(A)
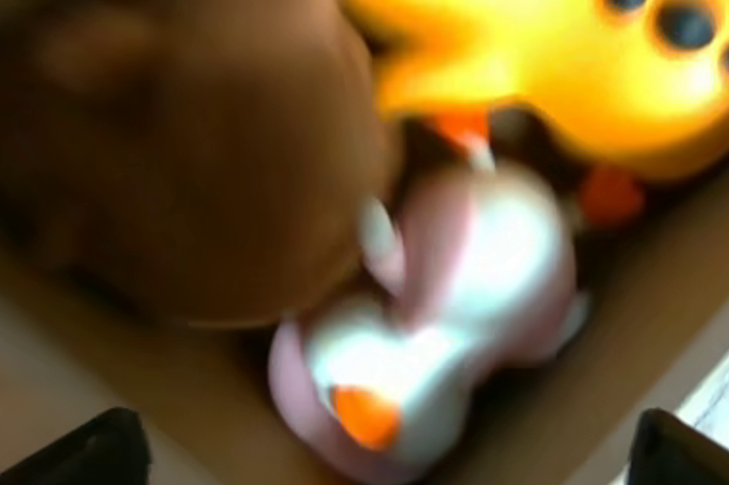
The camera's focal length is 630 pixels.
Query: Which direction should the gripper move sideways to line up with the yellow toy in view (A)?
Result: right
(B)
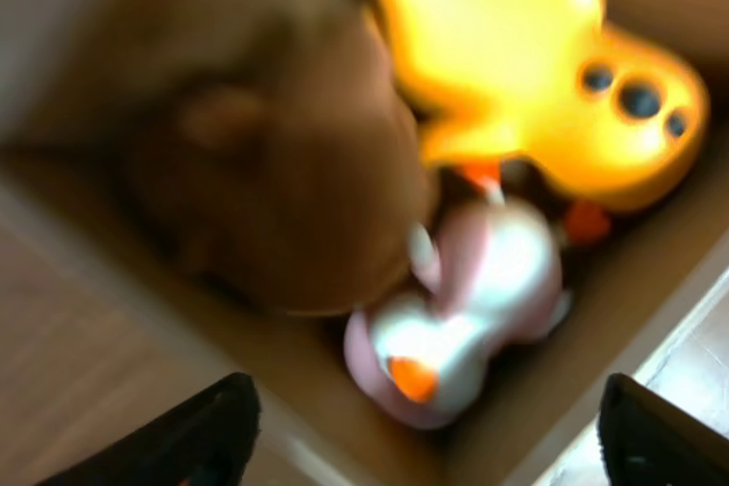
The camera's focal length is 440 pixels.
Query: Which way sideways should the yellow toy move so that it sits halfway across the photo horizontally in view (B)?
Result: left
